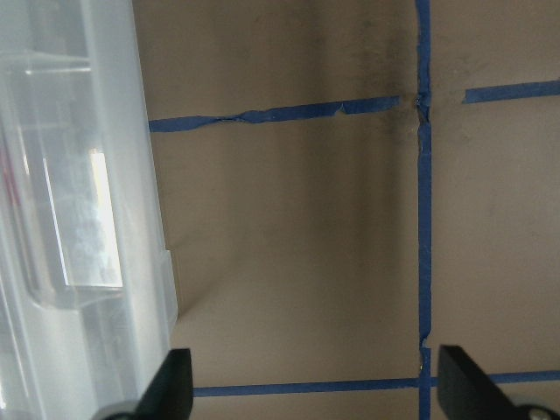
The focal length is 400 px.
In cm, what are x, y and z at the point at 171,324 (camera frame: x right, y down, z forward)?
(-9.7, 10.0, 34.6)

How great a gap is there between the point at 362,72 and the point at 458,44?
6.9 cm

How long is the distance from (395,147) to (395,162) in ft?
0.04

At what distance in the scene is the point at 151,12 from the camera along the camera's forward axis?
0.29m

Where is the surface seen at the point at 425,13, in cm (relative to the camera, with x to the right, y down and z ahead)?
(9.7, -13.4, 27.9)

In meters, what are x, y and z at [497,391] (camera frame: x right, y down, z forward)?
(0.059, 0.051, 0.112)

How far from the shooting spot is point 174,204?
32.7 cm

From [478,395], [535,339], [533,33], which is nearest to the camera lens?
[478,395]

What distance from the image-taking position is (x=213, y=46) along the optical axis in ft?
0.96

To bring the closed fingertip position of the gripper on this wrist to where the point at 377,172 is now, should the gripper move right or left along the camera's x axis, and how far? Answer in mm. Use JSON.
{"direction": "right", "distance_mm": 60}

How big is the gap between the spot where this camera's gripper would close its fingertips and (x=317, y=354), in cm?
20.7

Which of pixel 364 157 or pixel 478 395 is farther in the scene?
pixel 364 157

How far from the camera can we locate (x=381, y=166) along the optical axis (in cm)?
30.9

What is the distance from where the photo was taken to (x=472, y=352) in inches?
13.59

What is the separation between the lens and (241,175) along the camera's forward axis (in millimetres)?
317

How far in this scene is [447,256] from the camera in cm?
32.4

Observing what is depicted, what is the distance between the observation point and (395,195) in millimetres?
314

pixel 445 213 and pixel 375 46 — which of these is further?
pixel 445 213

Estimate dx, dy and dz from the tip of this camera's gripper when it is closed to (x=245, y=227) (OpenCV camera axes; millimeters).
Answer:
(-43, -43, 168)

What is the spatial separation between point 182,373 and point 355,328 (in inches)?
9.36

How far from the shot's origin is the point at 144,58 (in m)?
0.30

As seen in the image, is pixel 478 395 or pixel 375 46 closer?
pixel 478 395

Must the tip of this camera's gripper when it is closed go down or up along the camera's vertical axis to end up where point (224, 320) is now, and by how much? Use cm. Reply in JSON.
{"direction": "down", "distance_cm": 3.8}

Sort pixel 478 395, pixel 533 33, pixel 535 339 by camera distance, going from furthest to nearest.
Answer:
pixel 535 339 > pixel 533 33 > pixel 478 395

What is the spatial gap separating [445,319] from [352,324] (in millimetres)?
78

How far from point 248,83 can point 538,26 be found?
8.12 inches

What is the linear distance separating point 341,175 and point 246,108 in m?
0.09
